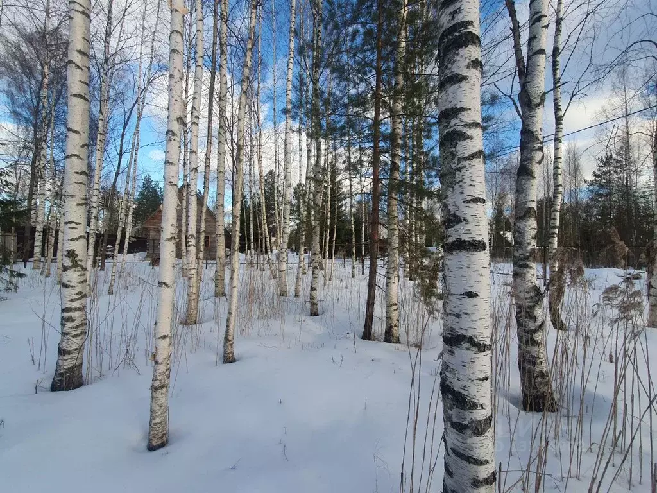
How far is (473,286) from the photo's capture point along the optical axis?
1126 millimetres

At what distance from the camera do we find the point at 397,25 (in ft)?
13.5

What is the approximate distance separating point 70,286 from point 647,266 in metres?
6.29

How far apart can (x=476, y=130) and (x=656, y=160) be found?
23.8ft

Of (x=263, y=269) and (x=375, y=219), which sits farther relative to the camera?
(x=263, y=269)

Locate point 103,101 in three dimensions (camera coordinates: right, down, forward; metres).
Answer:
(-5.91, -3.82, 7.59)

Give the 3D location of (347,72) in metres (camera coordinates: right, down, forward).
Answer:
(0.29, -2.65, 4.41)

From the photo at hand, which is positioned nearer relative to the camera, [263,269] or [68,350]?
[68,350]

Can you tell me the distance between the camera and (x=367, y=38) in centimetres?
425

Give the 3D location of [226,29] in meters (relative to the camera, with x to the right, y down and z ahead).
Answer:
(-1.77, -3.74, 4.99)

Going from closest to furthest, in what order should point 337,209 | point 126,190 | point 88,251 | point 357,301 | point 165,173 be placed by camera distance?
1. point 165,173
2. point 337,209
3. point 357,301
4. point 88,251
5. point 126,190

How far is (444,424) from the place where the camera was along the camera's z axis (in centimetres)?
115

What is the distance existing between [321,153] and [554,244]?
4914 millimetres

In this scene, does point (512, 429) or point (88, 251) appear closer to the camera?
point (512, 429)

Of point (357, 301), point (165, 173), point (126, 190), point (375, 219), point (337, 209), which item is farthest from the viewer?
point (126, 190)

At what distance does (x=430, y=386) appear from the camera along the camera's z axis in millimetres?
2865

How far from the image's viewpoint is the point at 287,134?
22.1ft

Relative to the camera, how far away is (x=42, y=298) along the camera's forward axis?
6.62 m

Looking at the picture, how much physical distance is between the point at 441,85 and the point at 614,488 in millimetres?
2481

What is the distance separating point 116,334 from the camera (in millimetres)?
4219

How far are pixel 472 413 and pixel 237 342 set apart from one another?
3514 millimetres

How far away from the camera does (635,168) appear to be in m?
17.7

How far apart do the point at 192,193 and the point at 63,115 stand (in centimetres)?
1120
